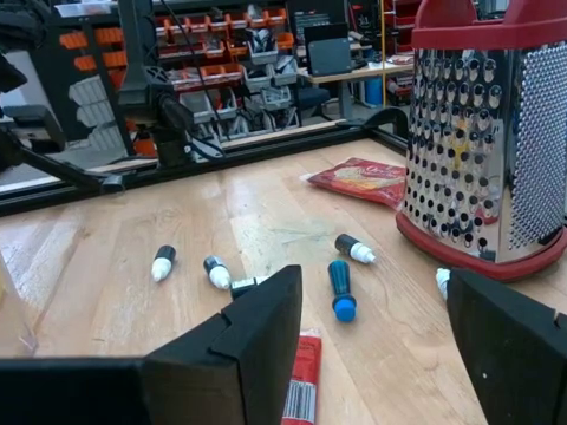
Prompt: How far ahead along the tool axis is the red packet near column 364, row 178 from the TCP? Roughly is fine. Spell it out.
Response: forty-three centimetres

